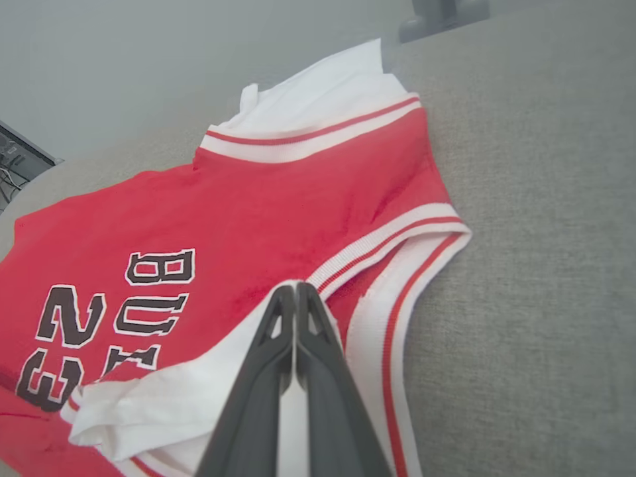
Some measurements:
Question: Check if the red garment located at 236,205 is closer to camera than the spot at 266,250. Format: JSON
Answer: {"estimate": false}

Question: Check if the spot at 631,310 is closer to camera than the spot at 55,411. Format: JSON
Answer: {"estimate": true}

Question: Check if the spot at 65,319 is closer to camera than the spot at 8,42. Format: JSON
Answer: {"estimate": true}

Question: Check if the spot at 543,106 is closer to camera than the spot at 142,24. Format: JSON
Answer: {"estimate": true}

Question: Measure how far the red garment located at 236,205 and the spot at 65,319 are from each other. Measure in cm. Format: JSON
Answer: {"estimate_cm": 15.5}

Question: Find the distance between the spot at 55,411 and the spot at 631,310. Measure in cm. Format: JSON
Answer: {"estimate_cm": 28.4}

Question: Give the 3D distance separating the spot at 8,42 and the spot at 543,106. Measure in cm. Format: JSON
Answer: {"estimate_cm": 88.9}

